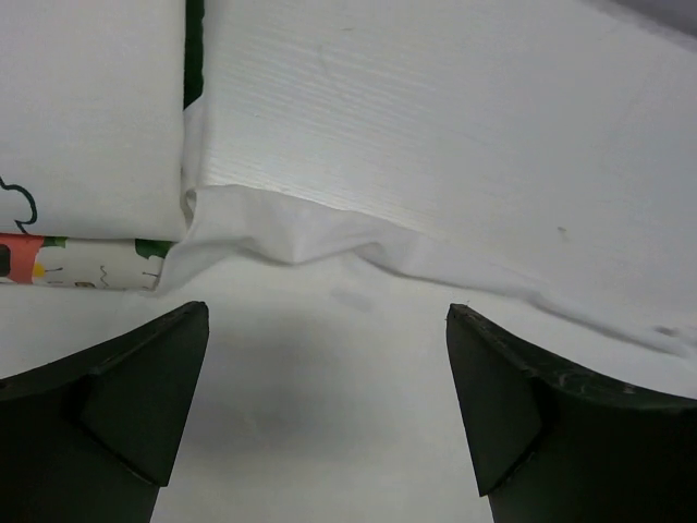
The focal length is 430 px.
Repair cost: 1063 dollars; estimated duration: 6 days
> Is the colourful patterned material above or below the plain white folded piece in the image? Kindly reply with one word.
Below
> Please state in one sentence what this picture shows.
The picture shows two dark gripper fingers above a pale surface with a crumpled strip of white material and some folded, partly patterned fabric at the left.
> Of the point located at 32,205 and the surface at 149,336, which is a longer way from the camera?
Probably the point located at 32,205.
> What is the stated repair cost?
1063 dollars
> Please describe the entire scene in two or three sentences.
Two dark, angular gripper fingers extend into the view from the lower left and lower right corners. Between and beyond them lies a whitish surface crossed by a wrinkled strip of white material. At the left edge there is folded white fabric with a dark outline on it, along with a printed section showing red, green and yellow details.
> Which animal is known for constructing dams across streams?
The beaver
